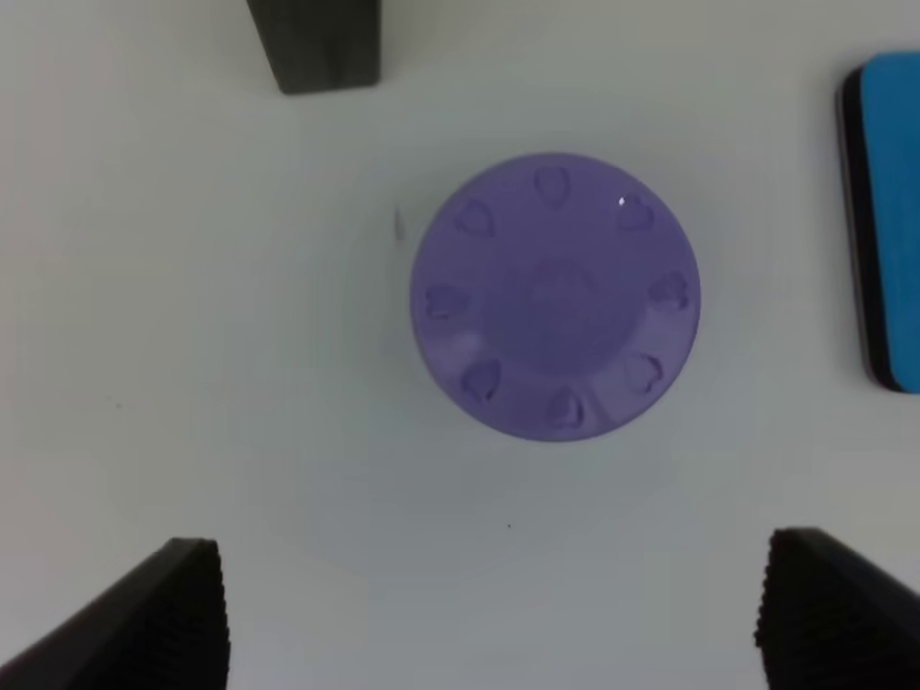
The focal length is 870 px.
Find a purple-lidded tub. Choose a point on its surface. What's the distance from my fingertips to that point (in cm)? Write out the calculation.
Where the fingertips would meet: at (491, 561), depth ≈ 12.4 cm
Purple-lidded tub: at (554, 295), depth ≈ 22.2 cm
Ahead = object depth − fingertip depth = 22.2 − 12.4 = 9.8 cm
Right of the fingertips ≈ 1.9 cm
Down from the fingertips ≈ -4.4 cm
Total distance = √(ahead² + right² + down²) = √(9.8² + 1.9² + (-4.4)²) = 10.9 cm
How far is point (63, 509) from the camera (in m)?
0.259
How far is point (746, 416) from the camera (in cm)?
28.0
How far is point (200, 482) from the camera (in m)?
0.263
